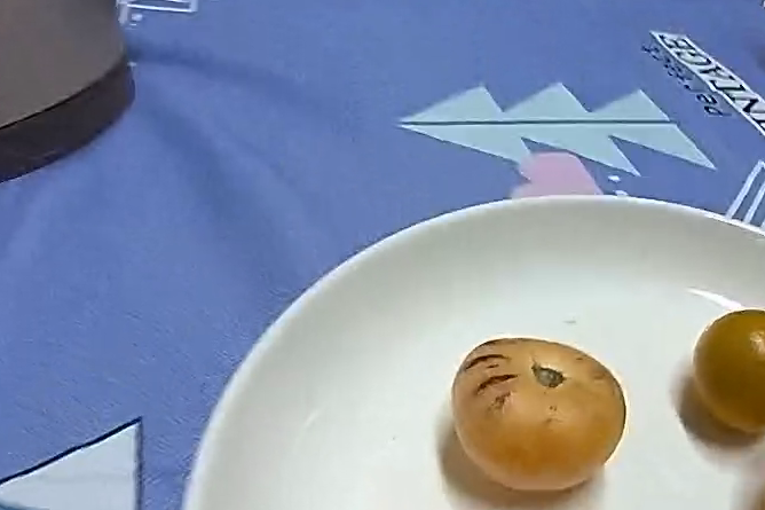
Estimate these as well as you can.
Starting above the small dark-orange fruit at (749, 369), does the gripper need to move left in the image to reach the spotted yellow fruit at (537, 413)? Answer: yes
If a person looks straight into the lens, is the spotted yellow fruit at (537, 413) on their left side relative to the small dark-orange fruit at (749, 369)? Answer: no
